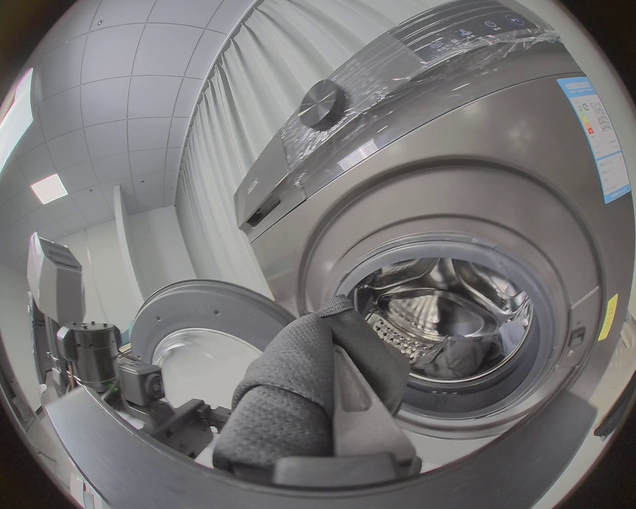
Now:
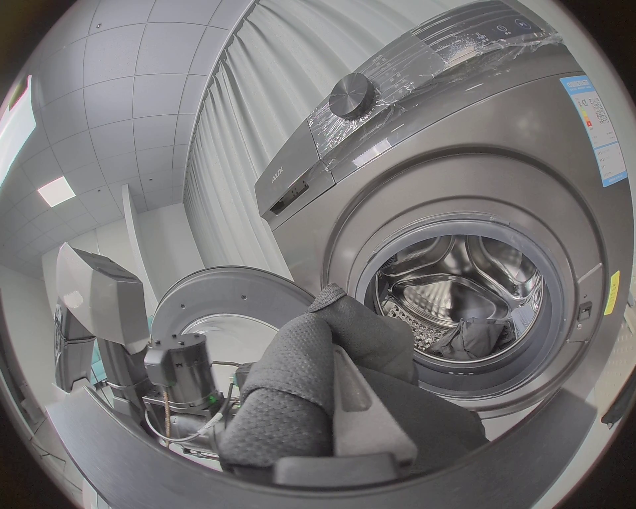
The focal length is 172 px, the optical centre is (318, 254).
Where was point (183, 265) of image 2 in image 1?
[174, 273]
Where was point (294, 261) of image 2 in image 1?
[269, 276]
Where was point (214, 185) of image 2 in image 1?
[205, 190]
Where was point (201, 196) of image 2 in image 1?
[193, 200]
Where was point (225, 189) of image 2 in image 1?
[216, 194]
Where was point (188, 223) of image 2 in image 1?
[179, 228]
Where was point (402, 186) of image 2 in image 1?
[376, 202]
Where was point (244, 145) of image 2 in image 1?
[235, 151]
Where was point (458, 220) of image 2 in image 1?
[436, 241]
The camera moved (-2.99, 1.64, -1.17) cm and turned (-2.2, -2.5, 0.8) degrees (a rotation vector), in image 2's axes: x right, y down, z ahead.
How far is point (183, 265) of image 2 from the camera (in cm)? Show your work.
Match in image 1: (174, 273)
Lens distortion: too large to triangulate
Estimated depth ≈ 301.8 cm
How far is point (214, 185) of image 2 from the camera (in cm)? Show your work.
Match in image 1: (205, 190)
Lens distortion: too large to triangulate
Estimated depth ≈ 180.2 cm
